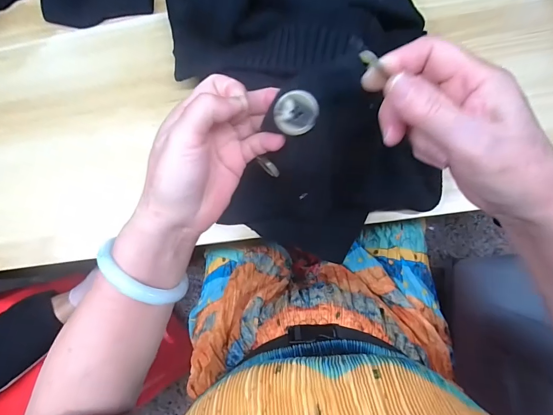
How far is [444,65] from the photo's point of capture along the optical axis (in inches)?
7.18

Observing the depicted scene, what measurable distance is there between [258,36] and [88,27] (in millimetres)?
285

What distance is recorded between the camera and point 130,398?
276 mm

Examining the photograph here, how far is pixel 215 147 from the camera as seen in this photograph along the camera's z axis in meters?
0.245

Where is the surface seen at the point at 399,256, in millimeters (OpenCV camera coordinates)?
(189, 76, 521)

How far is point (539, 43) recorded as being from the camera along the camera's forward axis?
1.273ft

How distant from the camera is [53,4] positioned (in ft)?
1.506

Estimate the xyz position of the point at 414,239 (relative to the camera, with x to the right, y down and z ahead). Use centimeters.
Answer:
(22.2, 5.1, 54.7)

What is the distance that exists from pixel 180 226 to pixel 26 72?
428mm

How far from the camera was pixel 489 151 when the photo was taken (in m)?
0.164

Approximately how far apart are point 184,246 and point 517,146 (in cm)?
20.8

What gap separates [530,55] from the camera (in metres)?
0.388

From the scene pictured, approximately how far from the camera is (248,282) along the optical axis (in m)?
0.520

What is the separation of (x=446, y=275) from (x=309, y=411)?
0.846m

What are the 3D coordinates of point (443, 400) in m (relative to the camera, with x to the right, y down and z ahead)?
(0.106, 0.123, 0.216)

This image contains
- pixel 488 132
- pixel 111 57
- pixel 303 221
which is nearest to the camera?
pixel 488 132

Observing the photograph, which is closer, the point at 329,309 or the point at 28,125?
the point at 329,309

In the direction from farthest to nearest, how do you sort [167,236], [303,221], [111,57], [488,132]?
[111,57]
[303,221]
[167,236]
[488,132]

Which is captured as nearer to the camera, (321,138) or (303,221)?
(321,138)

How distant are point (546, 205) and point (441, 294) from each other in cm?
86.4

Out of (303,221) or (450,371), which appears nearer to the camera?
(303,221)

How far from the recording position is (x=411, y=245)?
21.25 inches

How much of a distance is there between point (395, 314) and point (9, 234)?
1.745ft
